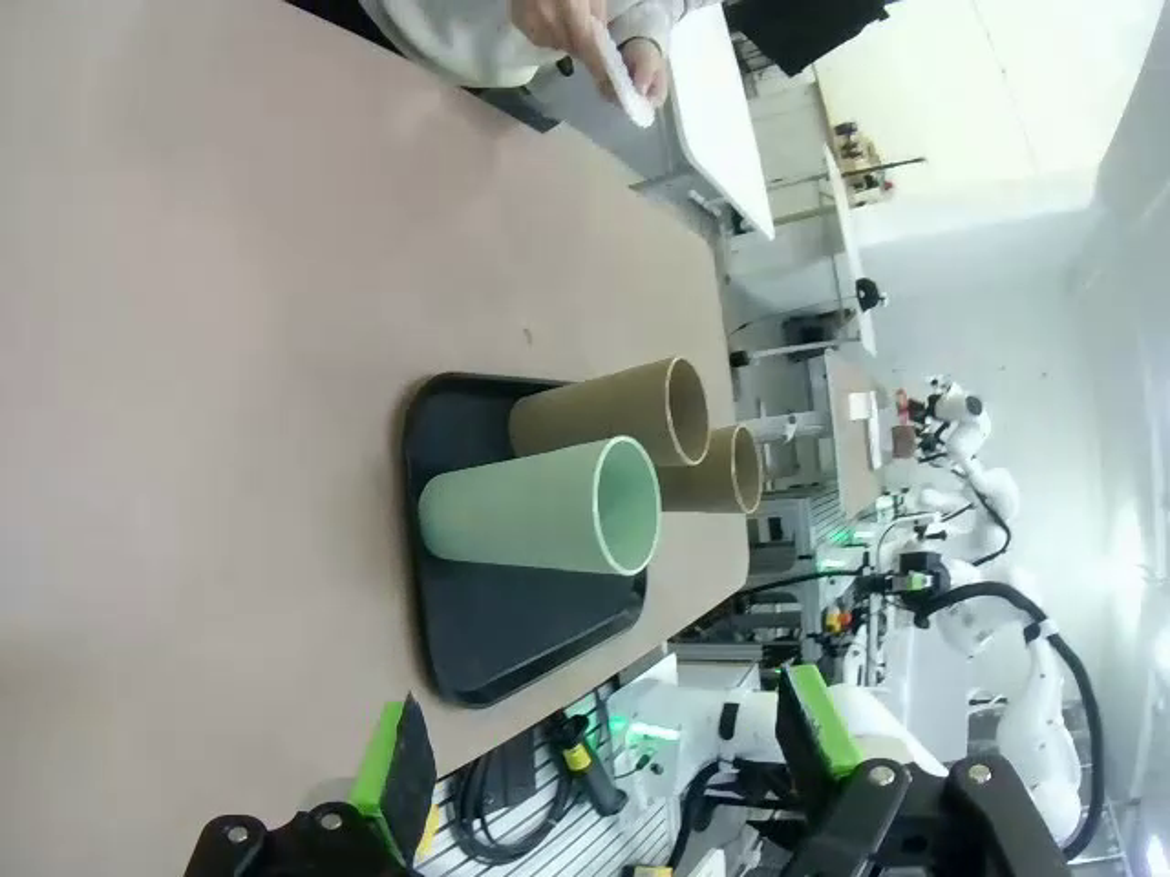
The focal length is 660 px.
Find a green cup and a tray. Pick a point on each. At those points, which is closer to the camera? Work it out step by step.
Green cup: pixel (578, 507), depth ≈ 38.3 cm
Tray: pixel (501, 625), depth ≈ 53.7 cm
Compare the depths: 38.3 < 53.7
Closer: green cup
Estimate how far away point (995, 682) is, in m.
4.551
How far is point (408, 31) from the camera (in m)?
0.581
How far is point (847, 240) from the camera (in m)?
3.395
